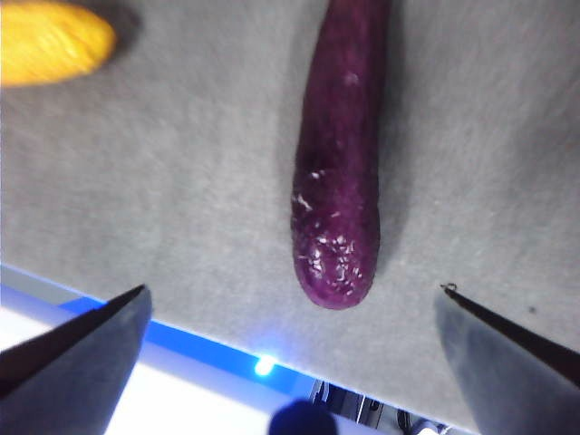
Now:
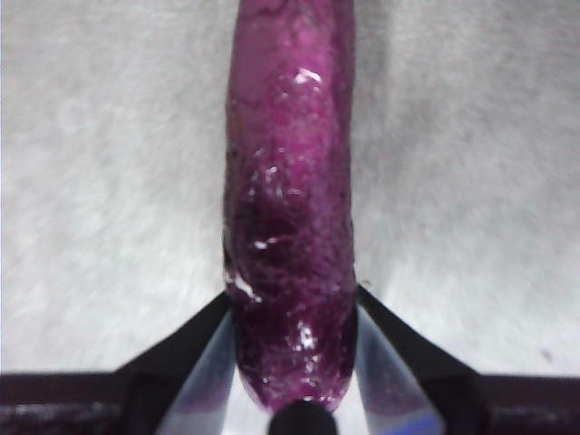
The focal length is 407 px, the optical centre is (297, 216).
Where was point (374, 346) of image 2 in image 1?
on the gripper
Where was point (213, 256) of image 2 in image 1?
[281, 211]
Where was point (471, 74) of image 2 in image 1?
[470, 89]
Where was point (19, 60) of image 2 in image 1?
[171, 72]
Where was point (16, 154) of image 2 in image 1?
[161, 133]
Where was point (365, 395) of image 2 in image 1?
on the gripper
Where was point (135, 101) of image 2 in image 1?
[241, 101]
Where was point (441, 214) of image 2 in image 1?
[447, 188]
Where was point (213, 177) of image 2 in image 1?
[287, 154]
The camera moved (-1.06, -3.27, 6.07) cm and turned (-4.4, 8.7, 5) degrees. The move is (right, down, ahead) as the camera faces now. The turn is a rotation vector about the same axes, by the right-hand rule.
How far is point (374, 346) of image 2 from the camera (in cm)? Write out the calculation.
In image 1: it moves with the camera, so can't triangulate
Depth ≈ 9.8 cm
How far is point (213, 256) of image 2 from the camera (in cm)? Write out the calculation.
In image 1: (281, 211)
Lens distortion: small
Corrected for the turn = (281, 211) rotated by (4.4, -8.7, -5) degrees = (216, 183)
Parallax in y = 183 − 256 = -73 px
Pixels from centre = 183 − 216 = -33 px
Depth = (focal length × move down − pixels from centre × move ahead) / parallax = (407 × (-3.27) − (-33) × 6.07) / (-73) = (-1330.89 − (-200.31)) / (-73) = -1130.58 / (-73) = 15.5 cm
